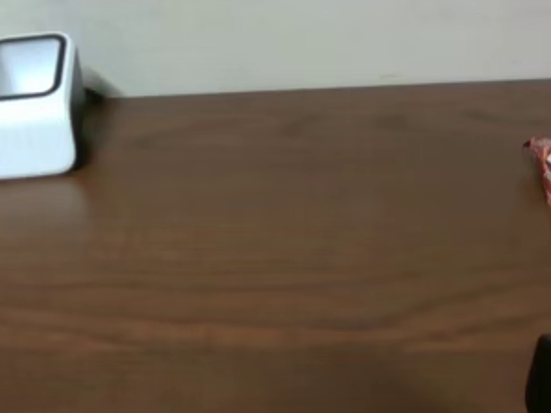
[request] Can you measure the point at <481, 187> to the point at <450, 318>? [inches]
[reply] 5.8 in
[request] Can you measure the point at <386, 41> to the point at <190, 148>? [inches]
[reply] 8.7 in
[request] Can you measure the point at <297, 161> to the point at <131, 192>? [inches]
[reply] 5.4 in
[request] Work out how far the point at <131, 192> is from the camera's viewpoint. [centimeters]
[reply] 46.0 cm
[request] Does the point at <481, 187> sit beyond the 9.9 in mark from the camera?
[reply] yes
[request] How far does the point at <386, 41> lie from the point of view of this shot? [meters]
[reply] 0.586 m
